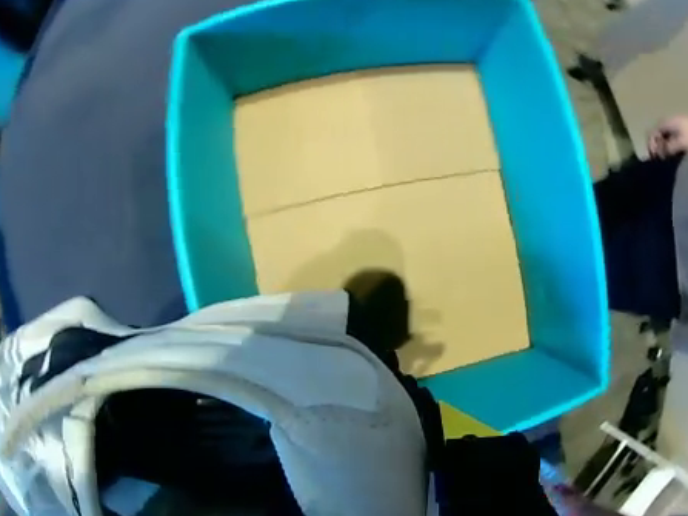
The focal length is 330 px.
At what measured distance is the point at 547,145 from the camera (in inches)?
8.86

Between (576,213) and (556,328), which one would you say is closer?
(576,213)

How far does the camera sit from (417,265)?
33.0 cm

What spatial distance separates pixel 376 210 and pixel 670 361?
1.793 metres

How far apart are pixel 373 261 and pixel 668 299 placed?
44.4 cm

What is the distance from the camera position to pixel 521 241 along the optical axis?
31.0cm

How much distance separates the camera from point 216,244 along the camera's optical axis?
0.254m

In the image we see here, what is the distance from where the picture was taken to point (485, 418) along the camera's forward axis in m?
0.217

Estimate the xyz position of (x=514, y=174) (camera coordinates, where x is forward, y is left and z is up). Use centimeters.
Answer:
(29.4, -17.2, 9.0)

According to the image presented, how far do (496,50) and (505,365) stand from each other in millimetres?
341

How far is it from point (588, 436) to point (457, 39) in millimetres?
1789

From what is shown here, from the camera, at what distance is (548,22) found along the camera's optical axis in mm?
1055

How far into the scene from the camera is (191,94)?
22.3cm

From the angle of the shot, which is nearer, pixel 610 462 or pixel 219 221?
pixel 219 221

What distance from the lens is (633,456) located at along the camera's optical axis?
1.073 m

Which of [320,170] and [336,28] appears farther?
[320,170]

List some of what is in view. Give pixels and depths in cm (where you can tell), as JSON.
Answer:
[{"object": "shoe", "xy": [285, 368]}, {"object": "shoebox", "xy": [205, 184], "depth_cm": 24.8}]

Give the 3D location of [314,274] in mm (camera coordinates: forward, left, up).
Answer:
(335, 30, -17)
